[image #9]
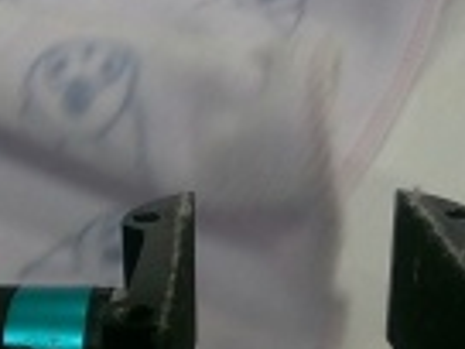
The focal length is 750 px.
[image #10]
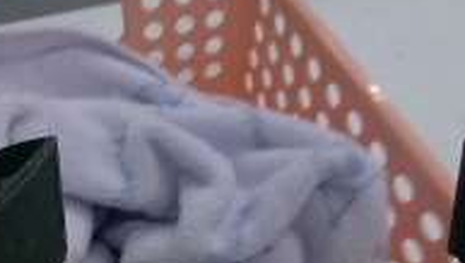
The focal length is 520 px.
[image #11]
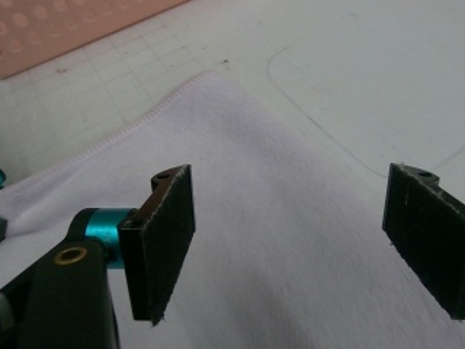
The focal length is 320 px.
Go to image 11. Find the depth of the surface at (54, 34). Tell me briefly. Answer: 0.263 m from the camera.
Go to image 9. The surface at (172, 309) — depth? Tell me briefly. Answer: 0.077 m.
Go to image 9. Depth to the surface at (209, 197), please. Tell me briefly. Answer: Somewhere near 0.138 m.
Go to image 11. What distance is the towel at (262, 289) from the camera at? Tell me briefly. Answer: I'd estimate 0.153 m.
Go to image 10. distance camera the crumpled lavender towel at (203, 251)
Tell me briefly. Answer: I'd say 0.132 m.
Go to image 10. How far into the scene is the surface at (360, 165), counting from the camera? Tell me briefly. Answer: I'd say 0.144 m.
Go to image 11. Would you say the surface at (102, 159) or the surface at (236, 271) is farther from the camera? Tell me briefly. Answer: Farther: the surface at (102, 159)
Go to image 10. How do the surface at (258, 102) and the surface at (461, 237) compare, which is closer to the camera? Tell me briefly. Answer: I'd say the surface at (461, 237).
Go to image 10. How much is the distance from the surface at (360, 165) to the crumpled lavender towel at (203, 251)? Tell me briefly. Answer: Looks like 0.049 m.
